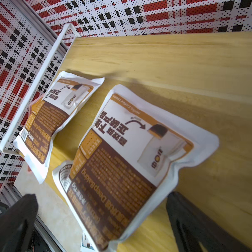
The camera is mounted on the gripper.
Report the depth value at the point at x=183, y=66. A rough figure will do.
=> roughly 14 centimeters
Could you estimate how far the point at x=89, y=160 is from the camera? A rough figure will do.
=> roughly 11 centimeters
Depth estimate for the top board seen at x=202, y=65, please. A rough figure will do.
=> roughly 14 centimeters
Depth estimate for the end pouch seen at x=49, y=117, please. A rough figure will do.
=> roughly 14 centimeters
Of the two, the point at x=199, y=126 and the point at x=183, y=38, which one is farther back?
=> the point at x=183, y=38
